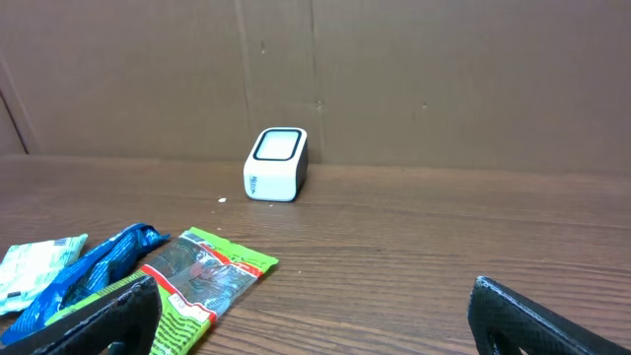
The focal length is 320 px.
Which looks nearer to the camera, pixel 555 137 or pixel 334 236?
pixel 334 236

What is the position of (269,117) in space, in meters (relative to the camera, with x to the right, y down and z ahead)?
(-0.089, -0.121, 0.667)

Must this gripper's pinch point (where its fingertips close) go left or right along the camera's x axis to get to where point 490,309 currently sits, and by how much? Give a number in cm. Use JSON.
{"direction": "right", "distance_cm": 4.7}

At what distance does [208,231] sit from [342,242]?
195 millimetres

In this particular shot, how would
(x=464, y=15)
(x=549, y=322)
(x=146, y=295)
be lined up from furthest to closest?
1. (x=464, y=15)
2. (x=146, y=295)
3. (x=549, y=322)

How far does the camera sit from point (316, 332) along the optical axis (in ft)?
0.972

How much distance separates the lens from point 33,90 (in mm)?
795

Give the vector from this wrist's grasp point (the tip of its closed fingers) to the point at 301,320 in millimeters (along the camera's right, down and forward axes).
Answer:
(-11, 106, 215)

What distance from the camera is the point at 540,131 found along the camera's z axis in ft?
1.799

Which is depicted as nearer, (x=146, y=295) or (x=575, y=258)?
(x=146, y=295)

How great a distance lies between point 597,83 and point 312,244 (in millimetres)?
516

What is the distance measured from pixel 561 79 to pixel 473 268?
0.375 m

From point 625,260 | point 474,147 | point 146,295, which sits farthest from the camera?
point 474,147

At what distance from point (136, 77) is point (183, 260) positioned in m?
0.525

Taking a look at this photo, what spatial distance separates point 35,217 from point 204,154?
0.324 meters

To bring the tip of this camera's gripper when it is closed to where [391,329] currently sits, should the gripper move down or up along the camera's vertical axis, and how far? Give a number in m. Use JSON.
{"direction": "down", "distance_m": 0.106}

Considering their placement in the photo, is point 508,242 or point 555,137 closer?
point 508,242

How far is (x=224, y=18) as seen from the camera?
60.7 cm

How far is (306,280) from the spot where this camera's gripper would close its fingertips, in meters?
0.276

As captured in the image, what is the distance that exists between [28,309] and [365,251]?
35.1 cm

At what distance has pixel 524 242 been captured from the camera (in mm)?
388

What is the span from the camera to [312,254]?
0.399m

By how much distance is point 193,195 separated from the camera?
56.9cm

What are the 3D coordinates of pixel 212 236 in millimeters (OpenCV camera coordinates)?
(-131, 79, 419)

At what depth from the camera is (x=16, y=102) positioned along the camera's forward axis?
825 mm

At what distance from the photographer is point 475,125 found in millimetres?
571

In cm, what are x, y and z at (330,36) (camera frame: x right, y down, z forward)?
(3.3, -25.0, 57.5)
